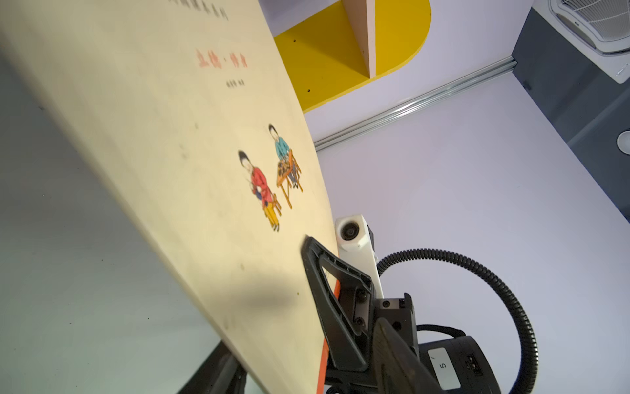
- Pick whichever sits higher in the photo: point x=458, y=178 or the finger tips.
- point x=458, y=178
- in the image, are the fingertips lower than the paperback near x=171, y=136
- yes
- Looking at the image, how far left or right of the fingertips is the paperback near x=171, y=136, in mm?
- left: 37 mm
